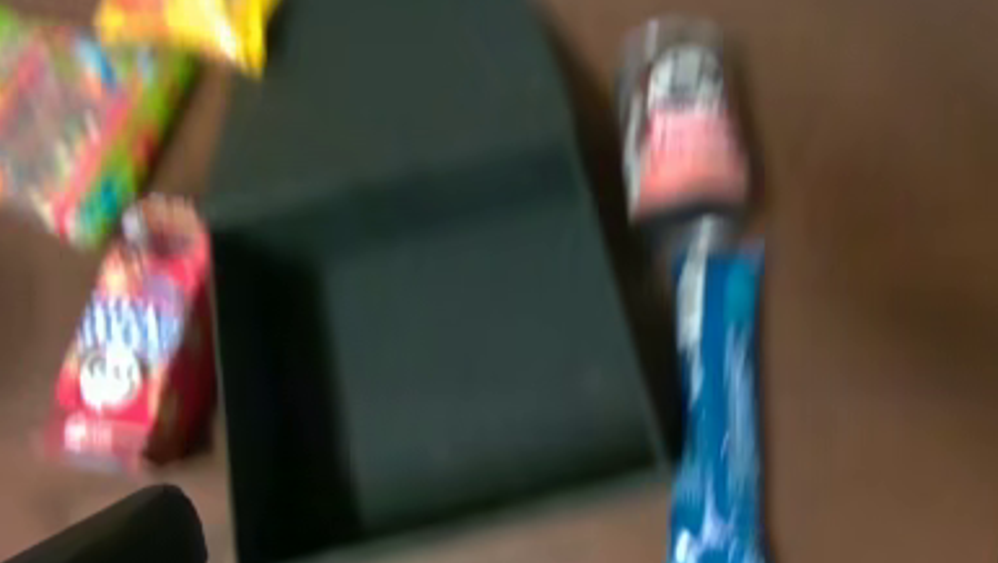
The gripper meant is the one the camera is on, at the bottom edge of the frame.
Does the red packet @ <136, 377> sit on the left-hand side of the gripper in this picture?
yep
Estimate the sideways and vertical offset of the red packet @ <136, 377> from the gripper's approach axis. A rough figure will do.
left by 24 centimeters, down by 17 centimeters
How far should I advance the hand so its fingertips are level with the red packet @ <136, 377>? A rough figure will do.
29 centimeters
